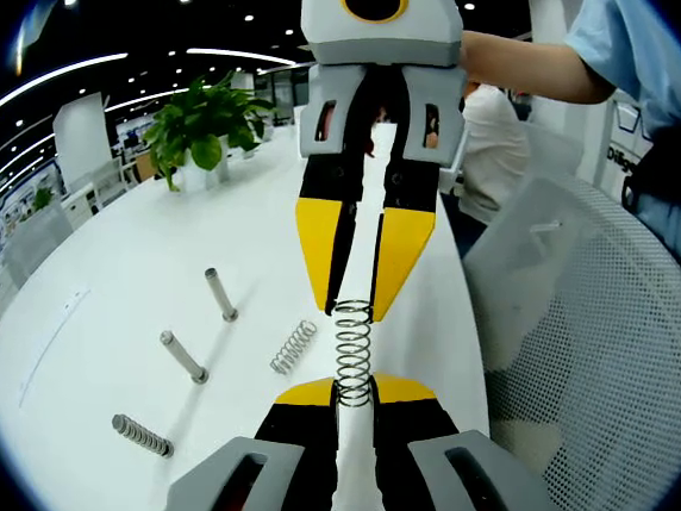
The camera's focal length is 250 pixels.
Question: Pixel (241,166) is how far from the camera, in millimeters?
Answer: 759 millimeters

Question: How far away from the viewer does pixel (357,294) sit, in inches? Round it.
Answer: 10 inches

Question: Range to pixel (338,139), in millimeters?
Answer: 110 millimeters

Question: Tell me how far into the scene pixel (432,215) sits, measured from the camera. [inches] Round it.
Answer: 4 inches

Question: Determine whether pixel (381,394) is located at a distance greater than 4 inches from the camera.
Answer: No

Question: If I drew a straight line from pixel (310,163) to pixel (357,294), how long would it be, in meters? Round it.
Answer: 0.17 meters

